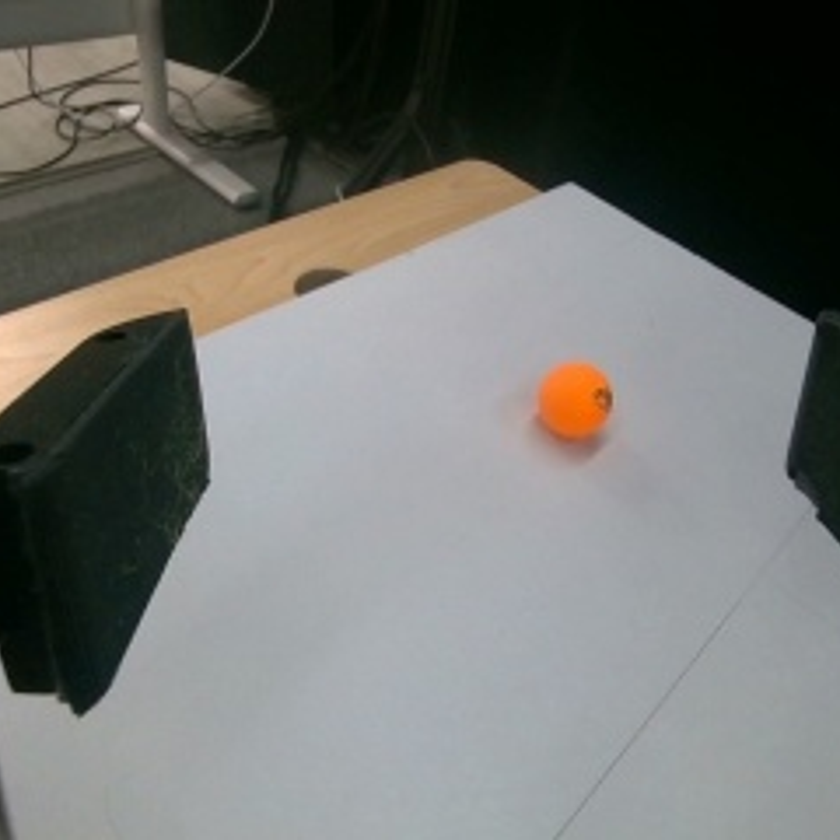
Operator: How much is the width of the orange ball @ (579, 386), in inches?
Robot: From the image, the width of the orange ball @ (579, 386) is estimated at 1.4 inches.
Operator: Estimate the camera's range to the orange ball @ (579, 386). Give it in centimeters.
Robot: The camera is separated from the orange ball @ (579, 386) by 39.4 centimeters.
